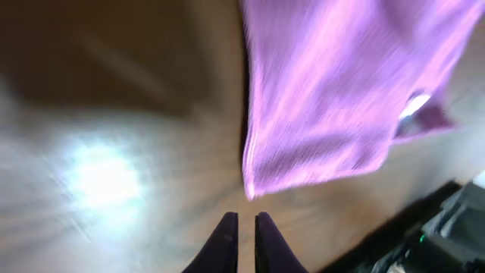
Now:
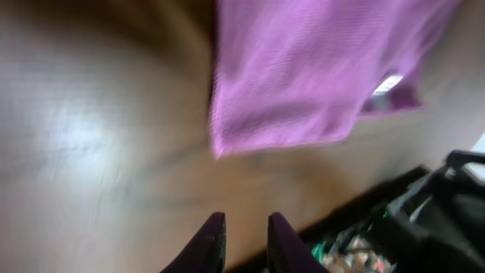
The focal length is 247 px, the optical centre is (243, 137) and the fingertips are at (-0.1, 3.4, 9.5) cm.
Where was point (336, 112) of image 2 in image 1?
[370, 141]
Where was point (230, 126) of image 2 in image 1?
[263, 168]
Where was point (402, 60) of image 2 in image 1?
[427, 79]
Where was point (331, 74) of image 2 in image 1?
[361, 106]
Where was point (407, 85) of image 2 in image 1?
[435, 104]
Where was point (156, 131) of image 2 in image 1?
[190, 181]
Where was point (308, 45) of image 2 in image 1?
[336, 78]
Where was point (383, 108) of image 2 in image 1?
[413, 130]
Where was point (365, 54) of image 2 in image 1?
[395, 83]
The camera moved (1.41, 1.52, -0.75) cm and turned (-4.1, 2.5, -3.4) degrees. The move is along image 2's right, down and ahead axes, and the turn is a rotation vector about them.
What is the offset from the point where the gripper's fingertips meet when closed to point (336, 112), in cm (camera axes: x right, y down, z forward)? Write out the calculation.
Same point in image 1: (370, 141)
Lens distortion: small
Without the rotation = (370, 141) rotated by (4.1, -2.5, 3.4) degrees = (357, 130)
Parallax in x = 357 - 336 = 21 px
Pixels from centre = 357 - 243 = 114 px
Depth = (focal length * move right - pixels from centre * move ahead) / parallax = (247 * 1.41 - 114 * (-0.75)) / 21 = (348.27 - (-85.5)) / 21 = 433.77 / 21 = 20.7 cm
Right of the camera = (x - centre x) * depth / focal length = (336 - 243) * 20.7 / 247 = 7.8 cm
Down from the camera = (y - centre y) * depth / focal length = (112 - 137) * 20.7 / 247 = -2.1 cm
From the fingertips = (right, down, depth) - fingertips = (7.8, -2.1, 20.7) - (-0.1, 3.4, 9.5) = (7.9, -5.5, 11.2) cm
Between the fingers? no
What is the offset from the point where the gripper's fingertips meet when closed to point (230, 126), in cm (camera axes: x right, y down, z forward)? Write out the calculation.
Same point in image 1: (263, 168)
Lens distortion: small
Without the rotation = (263, 168) rotated by (4.1, -2.5, 3.4) degrees = (251, 151)
Parallax in y = 151 - 126 = 25 px
Pixels from centre = 151 - 137 = 14 px
Depth = (focal length * move down - pixels from centre * move ahead) / parallax = (247 * 1.52 - 14 * (-0.75)) / 25 = (375.44 - (-10.5)) / 25 = 385.94 / 25 = 15.4 cm
Right of the camera = (x - centre x) * depth / focal length = (230 - 243) * 15.4 / 247 = -0.8 cm
Down from the camera = (y - centre y) * depth / focal length = (126 - 137) * 15.4 / 247 = -0.7 cm
From the fingertips = (right, down, depth) - fingertips = (-0.8, -0.7, 15.4) - (-0.1, 3.4, 9.5) = (-0.7, -4.1, 5.9) cm
Between the fingers? no
